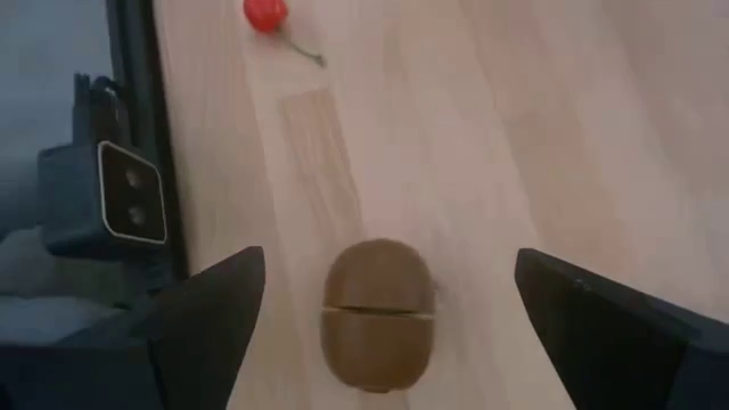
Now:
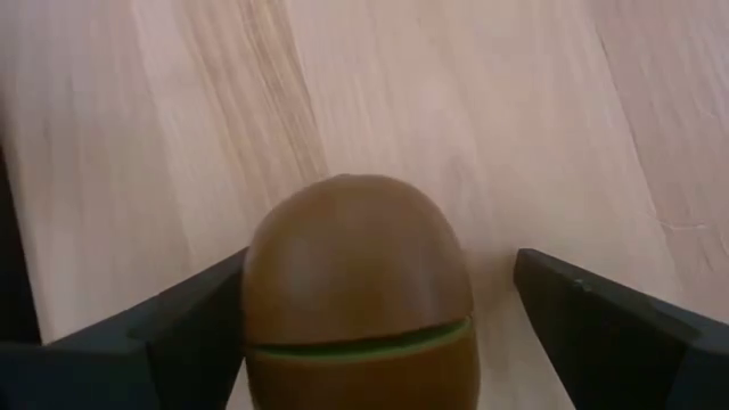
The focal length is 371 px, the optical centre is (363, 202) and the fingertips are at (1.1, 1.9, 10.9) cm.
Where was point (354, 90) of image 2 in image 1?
[383, 194]
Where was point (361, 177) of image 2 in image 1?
[386, 241]
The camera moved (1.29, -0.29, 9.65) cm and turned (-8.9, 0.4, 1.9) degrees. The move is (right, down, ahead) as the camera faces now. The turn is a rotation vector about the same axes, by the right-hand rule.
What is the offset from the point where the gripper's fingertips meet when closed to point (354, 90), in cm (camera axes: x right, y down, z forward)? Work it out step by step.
Match in image 1: (383, 194)
Lens distortion: small
Without the rotation = (383, 194) rotated by (8.9, -0.4, -1.9) degrees = (379, 135)
Parallax in y = 135 - 90 = 45 px
Pixels from centre = 135 - 202 = -67 px
Depth = (focal length · move down - pixels from centre · move ahead) / parallax = (371 · (-0.29) - (-67) · 9.65) / 45 = (-107.59 - (-646.55)) / 45 = 538.96 / 45 = 12.0 cm
Right of the camera = (x - centre x) · depth / focal length = (354 - 363) · 12.0 / 371 = -0.3 cm
Down from the camera = (y - centre y) · depth / focal length = (90 - 202) · 12.0 / 371 = -3.6 cm
From the fingertips = (right, down, depth) - fingertips = (-0.3, -3.6, 12.0) - (1.1, 1.9, 10.9) = (-1.4, -5.5, 1.1) cm
If I closed now, would that point be between the fingertips? no
